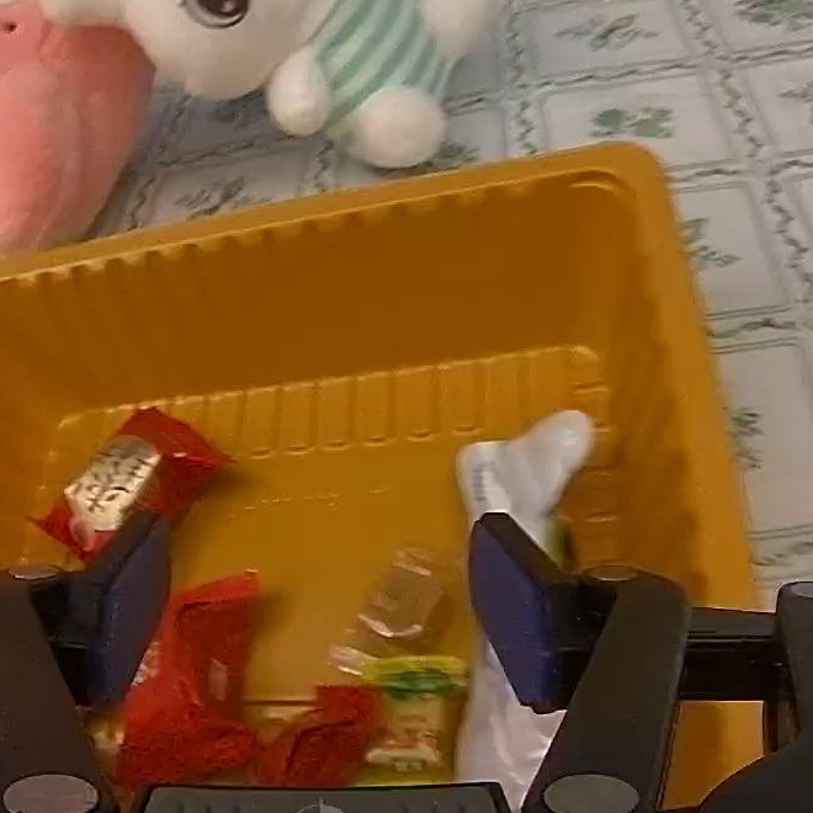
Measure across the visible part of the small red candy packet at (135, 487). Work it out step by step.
Actual size ≈ 6.0 cm
Edges: (76, 554), (191, 426)
Size in the image = √((191 - 76)² + (554 - 426)²) = 172 px
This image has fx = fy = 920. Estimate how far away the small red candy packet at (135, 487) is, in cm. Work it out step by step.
Depth = focal length · actual size / size in the image = 920 · 6.0 / 172 = 32.1 cm
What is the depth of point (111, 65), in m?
0.415
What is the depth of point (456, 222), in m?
0.294
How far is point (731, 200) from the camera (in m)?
0.346
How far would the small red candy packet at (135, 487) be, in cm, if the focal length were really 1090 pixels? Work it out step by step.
Depth = focal length · actual size / size in the image = 1090 · 6.0 / 172 = 38.0 cm
